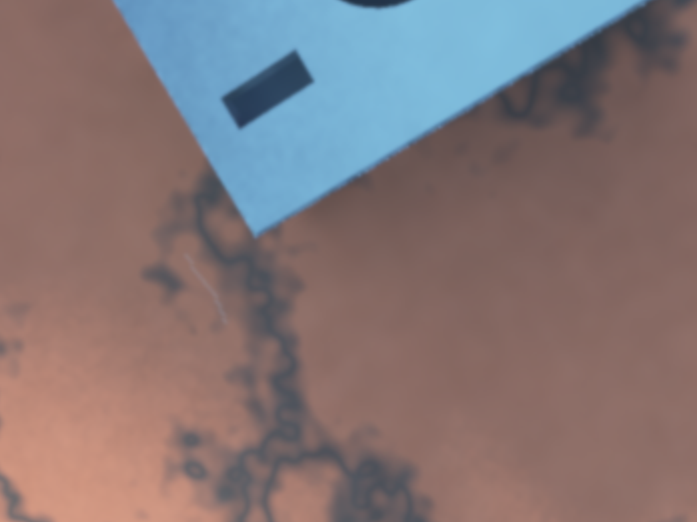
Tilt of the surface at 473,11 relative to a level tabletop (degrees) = 0
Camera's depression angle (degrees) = 82
